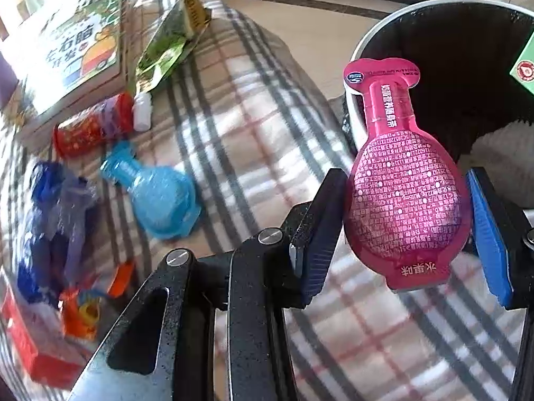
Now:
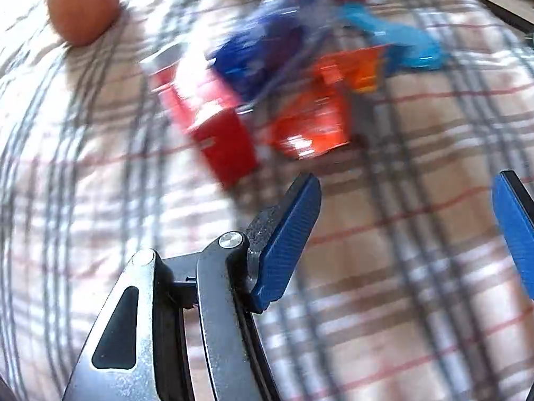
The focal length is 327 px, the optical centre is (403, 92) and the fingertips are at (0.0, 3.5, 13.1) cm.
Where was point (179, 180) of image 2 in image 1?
out of view
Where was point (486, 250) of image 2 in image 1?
out of view
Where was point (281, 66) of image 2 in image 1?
[62, 276]
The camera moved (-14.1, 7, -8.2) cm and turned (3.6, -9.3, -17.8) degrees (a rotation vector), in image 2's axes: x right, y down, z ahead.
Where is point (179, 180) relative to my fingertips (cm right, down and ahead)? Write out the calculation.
Same point in image 1: out of view, so can't triangulate
Depth by eye ~ 15.4 cm
Right of the camera ~ -13.1 cm
Down from the camera ~ 5.1 cm
From the fingertips = (right, down, depth) - fingertips = (-13.1, 5.1, 15.4) - (0.0, 3.5, 13.1) = (-13.1, 1.6, 2.3) cm
If I closed now, would that point be between the fingertips? no
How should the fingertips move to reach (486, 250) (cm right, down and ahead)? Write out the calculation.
Same point in image 1: out of view, so can't triangulate
Depth by eye ~ 15.8 cm
Right of the camera ~ 4.5 cm
Down from the camera ~ 8.5 cm
From the fingertips = (right, down, depth) - fingertips = (4.5, 8.5, 15.8) - (0.0, 3.5, 13.1) = (4.5, 5.0, 2.7) cm
If I closed now, would that point be between the fingertips? no
